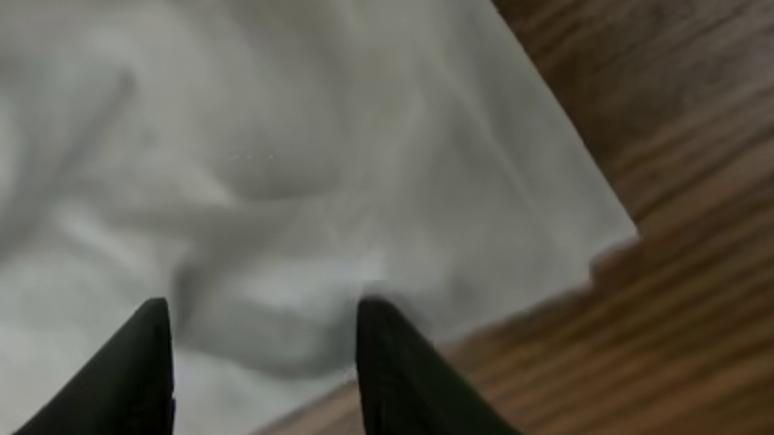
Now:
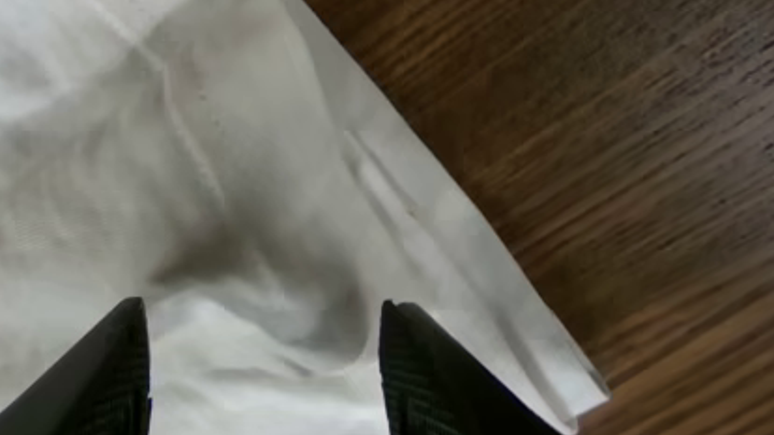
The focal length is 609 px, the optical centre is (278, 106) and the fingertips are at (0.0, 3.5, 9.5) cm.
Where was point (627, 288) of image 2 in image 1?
[654, 92]
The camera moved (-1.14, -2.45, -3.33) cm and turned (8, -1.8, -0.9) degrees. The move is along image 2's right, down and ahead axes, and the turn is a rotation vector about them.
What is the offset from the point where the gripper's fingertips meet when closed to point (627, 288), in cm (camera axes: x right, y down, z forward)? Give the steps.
Match in image 1: (654, 92)
Lens distortion: small
With the camera's turn undone = (654, 92) rotated by (-8, 1.8, 0.9) degrees = (683, 184)
Disparity in y = 184 - 288 = -104 px
Pixels from centre = 184 - 106 = 78 px
Depth = (focal length × move down - pixels from centre × move ahead) / disparity = (609 × (-2.45) - 78 × (-3.33)) / (-104) = (-1492.05 - (-259.74)) / (-104) = -1232.31 / (-104) = 11.8 cm
Right of the camera = (x - centre x) × depth / focal length = (627 - 278) × 11.8 / 609 = 6.8 cm
Down from the camera = (y - centre y) × depth / focal length = (288 - 106) × 11.8 / 609 = 3.5 cm
Offset = (right, down, depth) - fingertips = (6.8, 3.5, 11.8) - (0.0, 3.5, 9.5) = (6.8, 0.0, 2.3) cm
Is that point where the fingertips would close? no
